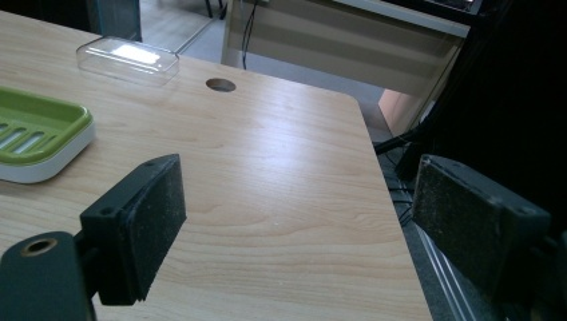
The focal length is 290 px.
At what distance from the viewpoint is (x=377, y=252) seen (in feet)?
0.916

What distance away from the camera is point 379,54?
51.72 inches

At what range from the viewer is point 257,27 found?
128.6cm

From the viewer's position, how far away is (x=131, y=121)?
355mm

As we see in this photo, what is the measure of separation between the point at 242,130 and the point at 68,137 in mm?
192

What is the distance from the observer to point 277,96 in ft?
1.604

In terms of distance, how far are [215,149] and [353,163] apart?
0.179 m

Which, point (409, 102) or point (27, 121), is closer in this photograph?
point (27, 121)

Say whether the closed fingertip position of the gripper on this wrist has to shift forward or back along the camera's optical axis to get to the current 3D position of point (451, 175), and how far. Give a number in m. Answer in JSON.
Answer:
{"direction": "back", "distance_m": 0.029}

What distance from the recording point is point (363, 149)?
41.8cm

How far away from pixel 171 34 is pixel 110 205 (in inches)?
94.02

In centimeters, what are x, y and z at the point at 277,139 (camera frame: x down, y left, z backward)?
(-2.9, 0.6, -39.2)

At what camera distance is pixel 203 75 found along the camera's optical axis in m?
0.497

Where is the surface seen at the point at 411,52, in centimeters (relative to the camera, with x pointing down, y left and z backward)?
(-48.8, -58.0, -129.8)

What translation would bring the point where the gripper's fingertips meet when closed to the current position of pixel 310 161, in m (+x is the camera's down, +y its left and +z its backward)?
(-0.008, -0.027, -0.258)

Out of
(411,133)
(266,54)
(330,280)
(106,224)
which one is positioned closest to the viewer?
(106,224)

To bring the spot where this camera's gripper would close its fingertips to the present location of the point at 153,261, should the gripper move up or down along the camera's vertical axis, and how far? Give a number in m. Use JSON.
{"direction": "down", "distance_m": 0.018}

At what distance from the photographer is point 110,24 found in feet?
4.428

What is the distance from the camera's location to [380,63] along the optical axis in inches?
52.79

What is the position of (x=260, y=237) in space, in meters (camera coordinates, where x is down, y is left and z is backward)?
(0.069, 0.020, -0.264)

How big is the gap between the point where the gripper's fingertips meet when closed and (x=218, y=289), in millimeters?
151

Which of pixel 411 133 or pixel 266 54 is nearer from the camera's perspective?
pixel 411 133

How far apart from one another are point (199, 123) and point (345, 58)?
3.685 feet

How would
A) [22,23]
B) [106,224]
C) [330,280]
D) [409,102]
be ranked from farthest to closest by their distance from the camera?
[409,102], [22,23], [330,280], [106,224]

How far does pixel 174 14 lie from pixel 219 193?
2726 mm

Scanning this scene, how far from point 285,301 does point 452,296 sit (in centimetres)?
107.0

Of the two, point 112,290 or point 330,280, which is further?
point 330,280
